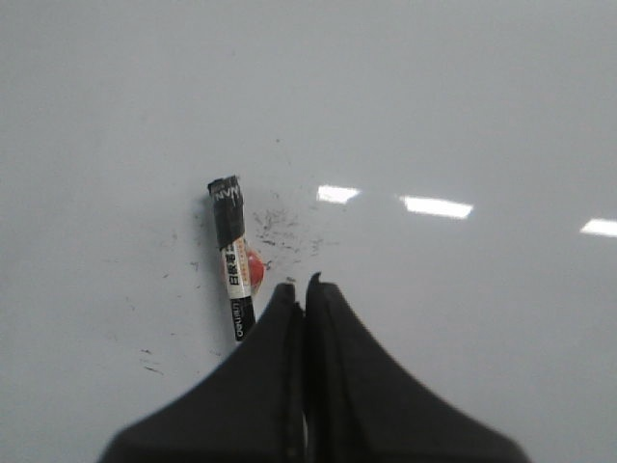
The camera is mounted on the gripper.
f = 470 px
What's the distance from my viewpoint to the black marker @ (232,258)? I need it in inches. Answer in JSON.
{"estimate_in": 12.2}

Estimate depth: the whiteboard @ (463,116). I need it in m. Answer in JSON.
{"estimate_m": 0.346}

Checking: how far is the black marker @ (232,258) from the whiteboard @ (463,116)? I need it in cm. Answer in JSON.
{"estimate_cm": 19.4}

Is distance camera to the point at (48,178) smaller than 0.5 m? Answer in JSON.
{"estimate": true}

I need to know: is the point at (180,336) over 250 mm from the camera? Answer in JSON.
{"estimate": true}

